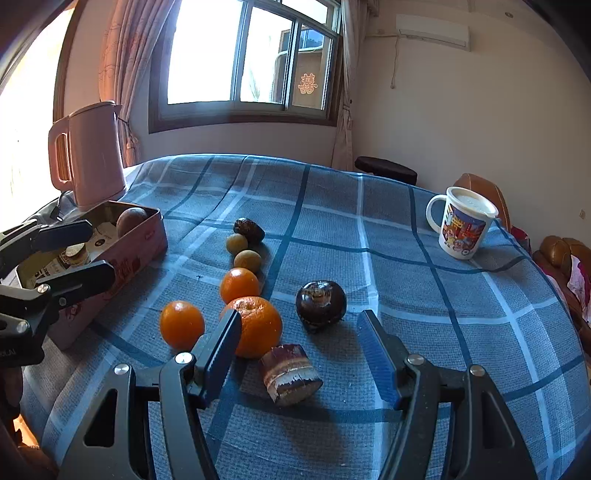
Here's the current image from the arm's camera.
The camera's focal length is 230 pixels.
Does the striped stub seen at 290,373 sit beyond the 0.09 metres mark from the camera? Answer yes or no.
yes

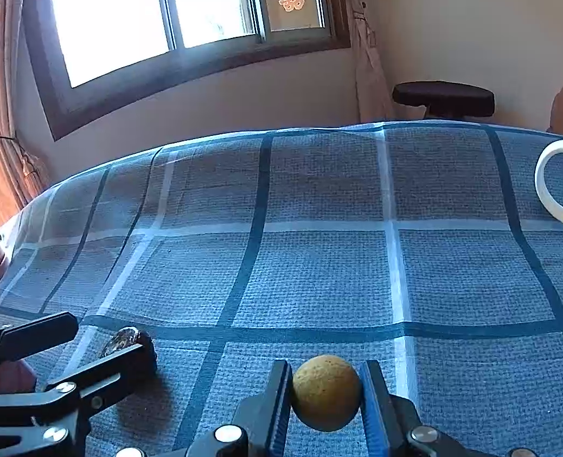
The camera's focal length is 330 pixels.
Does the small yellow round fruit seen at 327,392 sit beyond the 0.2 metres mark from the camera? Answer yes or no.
no

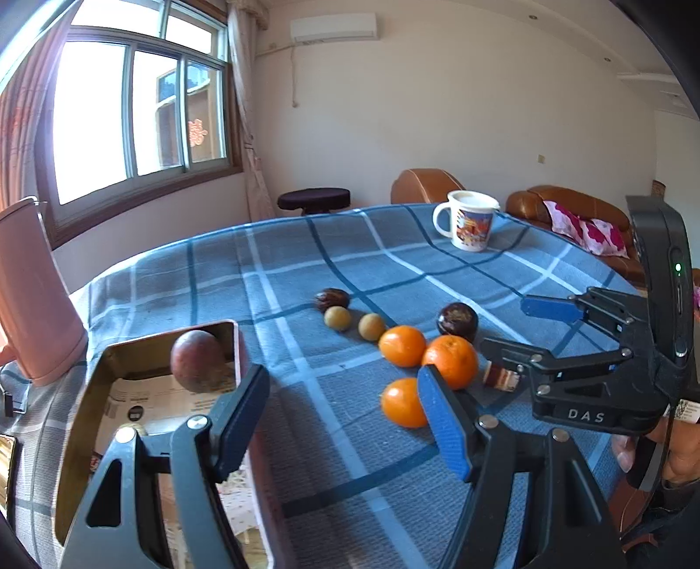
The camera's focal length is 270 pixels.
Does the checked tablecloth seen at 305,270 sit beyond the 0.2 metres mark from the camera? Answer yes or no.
yes

